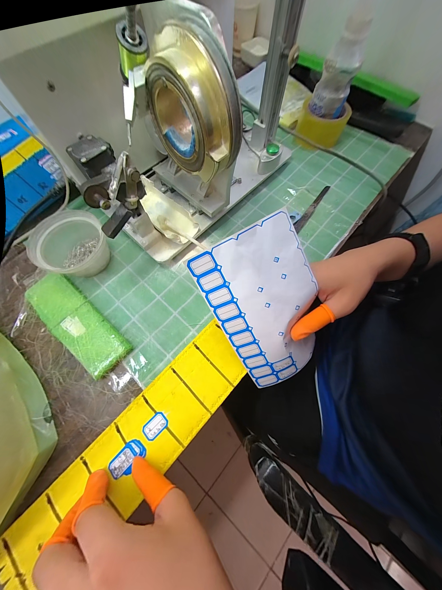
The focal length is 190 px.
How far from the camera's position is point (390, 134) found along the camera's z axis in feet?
1.367

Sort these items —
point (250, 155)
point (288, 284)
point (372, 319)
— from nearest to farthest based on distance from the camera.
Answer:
point (288, 284)
point (372, 319)
point (250, 155)

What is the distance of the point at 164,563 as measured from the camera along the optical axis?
0.431 feet

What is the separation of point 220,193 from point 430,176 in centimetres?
55.5

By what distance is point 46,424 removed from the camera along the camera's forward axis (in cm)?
23.1

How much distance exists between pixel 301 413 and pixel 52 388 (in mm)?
367

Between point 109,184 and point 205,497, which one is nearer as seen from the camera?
point 109,184

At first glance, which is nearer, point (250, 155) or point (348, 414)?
point (348, 414)

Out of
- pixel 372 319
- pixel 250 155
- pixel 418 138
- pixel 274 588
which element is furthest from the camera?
pixel 274 588

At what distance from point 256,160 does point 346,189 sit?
0.185m

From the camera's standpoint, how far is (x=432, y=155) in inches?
17.52

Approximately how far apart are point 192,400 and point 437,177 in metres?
0.733

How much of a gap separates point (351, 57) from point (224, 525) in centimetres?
129.3

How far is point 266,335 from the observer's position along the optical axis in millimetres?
217

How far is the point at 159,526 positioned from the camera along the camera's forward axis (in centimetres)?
14.7

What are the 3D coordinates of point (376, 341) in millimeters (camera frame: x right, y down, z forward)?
(235, 70, 286)

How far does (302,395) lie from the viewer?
1.051 ft

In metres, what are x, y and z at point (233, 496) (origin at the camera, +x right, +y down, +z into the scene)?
(0.050, 0.785, 0.741)

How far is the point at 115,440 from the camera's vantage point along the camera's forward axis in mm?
217

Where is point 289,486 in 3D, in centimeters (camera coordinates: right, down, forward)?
(8.8, 24.8, 24.5)

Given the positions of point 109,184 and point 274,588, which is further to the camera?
point 274,588

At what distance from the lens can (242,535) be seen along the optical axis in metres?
0.680

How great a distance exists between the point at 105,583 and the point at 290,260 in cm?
26.9
